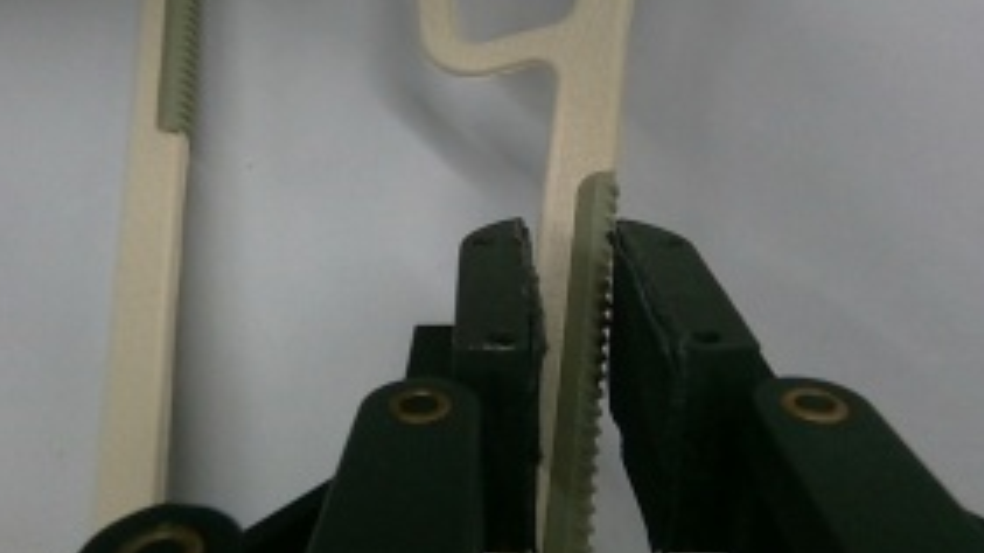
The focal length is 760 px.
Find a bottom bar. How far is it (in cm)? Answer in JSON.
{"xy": [155, 169], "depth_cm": 13.9}
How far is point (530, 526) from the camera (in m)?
0.077
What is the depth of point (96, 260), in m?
0.133
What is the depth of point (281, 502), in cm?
12.6
